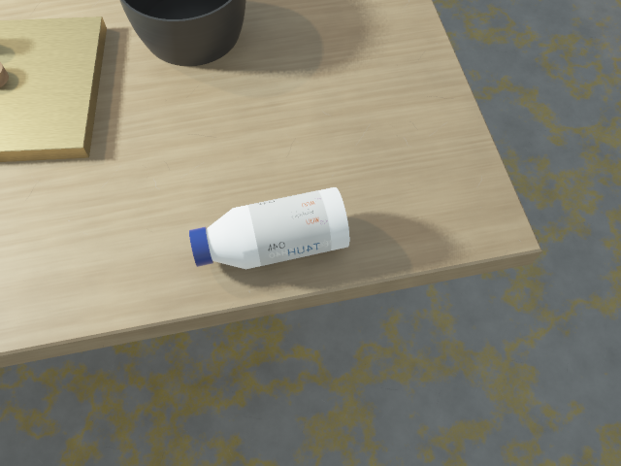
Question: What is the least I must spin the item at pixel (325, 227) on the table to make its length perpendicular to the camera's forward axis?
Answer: About 14 degrees

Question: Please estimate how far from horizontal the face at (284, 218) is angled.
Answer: About 9 degrees

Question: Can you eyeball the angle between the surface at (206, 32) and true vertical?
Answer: About 4 degrees

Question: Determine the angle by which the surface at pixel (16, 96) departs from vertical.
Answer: About 90 degrees

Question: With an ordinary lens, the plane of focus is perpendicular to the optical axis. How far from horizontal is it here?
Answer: About 28 degrees

